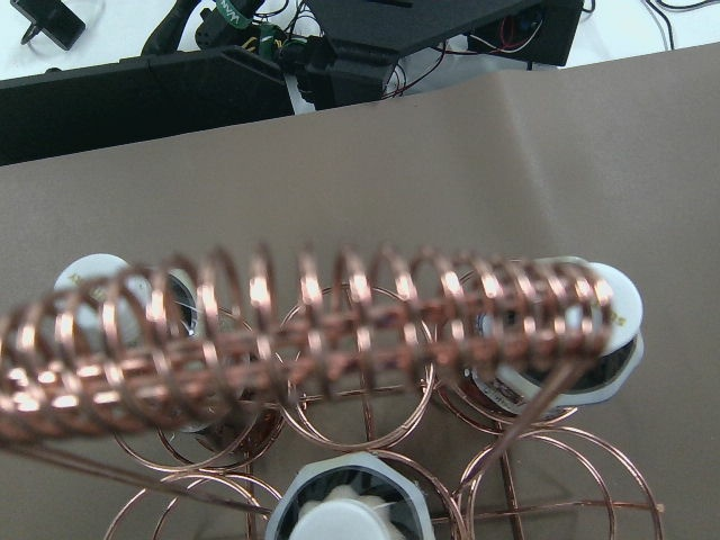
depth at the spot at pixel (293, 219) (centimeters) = 43.1
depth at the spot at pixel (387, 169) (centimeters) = 44.3
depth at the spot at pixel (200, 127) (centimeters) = 50.6
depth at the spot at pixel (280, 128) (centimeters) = 46.4
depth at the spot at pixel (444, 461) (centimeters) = 35.6
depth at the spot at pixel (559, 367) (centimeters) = 12.3
